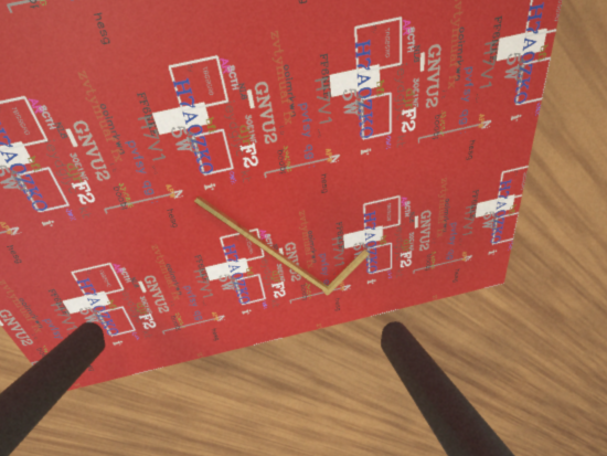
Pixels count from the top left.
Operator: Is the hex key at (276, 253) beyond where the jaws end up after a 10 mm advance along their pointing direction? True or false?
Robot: True.
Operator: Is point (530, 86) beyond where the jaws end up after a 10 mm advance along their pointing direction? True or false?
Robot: True.
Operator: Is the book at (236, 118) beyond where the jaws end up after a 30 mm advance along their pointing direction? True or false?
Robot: False.
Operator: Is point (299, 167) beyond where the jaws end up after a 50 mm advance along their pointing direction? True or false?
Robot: False.
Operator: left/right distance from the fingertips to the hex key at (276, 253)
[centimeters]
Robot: 1.3 cm right, roughly.
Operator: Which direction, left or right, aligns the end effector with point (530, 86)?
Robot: Right, that's it.
